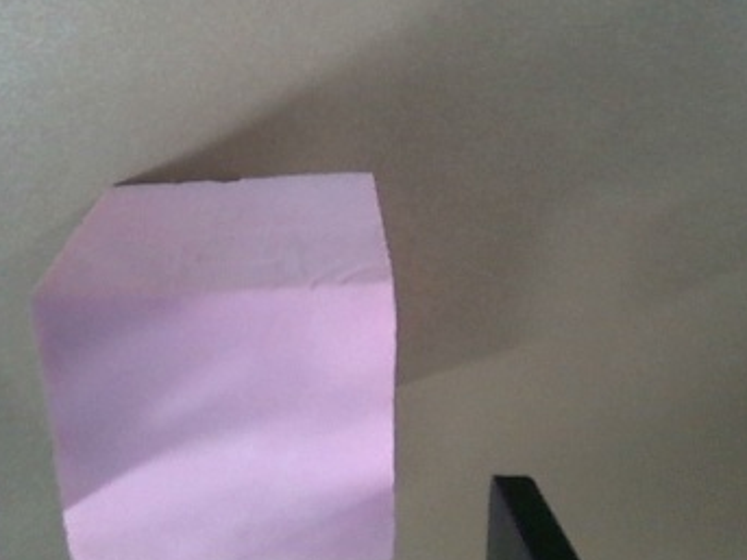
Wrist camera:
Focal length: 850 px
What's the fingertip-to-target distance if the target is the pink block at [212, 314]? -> 48mm
